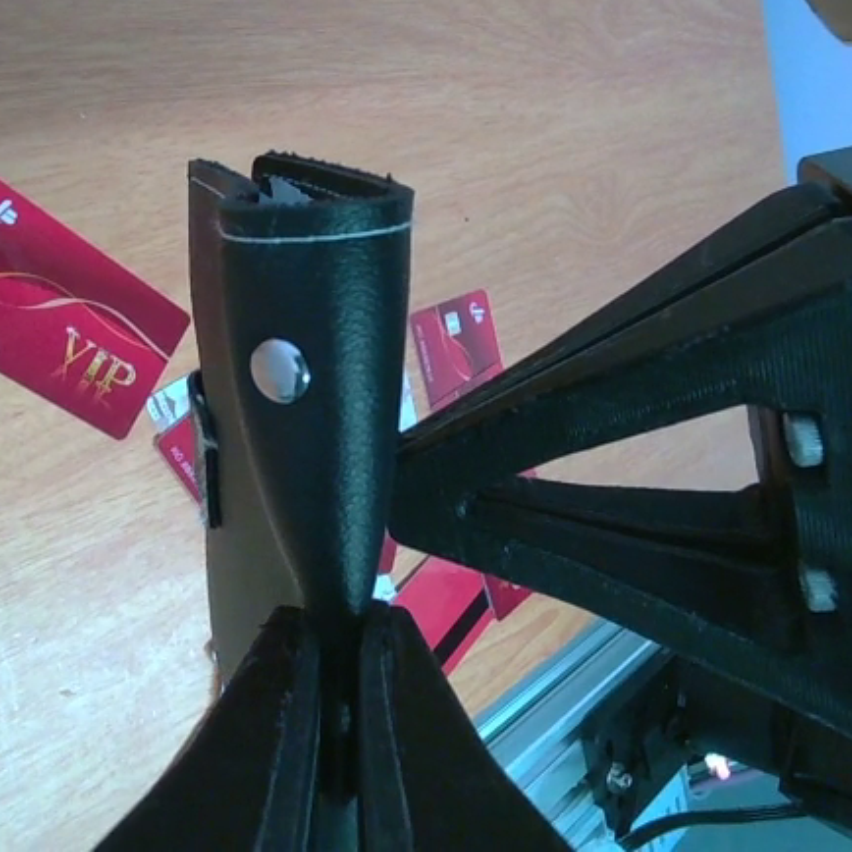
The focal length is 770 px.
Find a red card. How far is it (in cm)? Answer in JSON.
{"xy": [10, 287], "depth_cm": 25.1}
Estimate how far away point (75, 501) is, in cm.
26.2
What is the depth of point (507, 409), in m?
0.112
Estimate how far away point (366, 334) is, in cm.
7.2
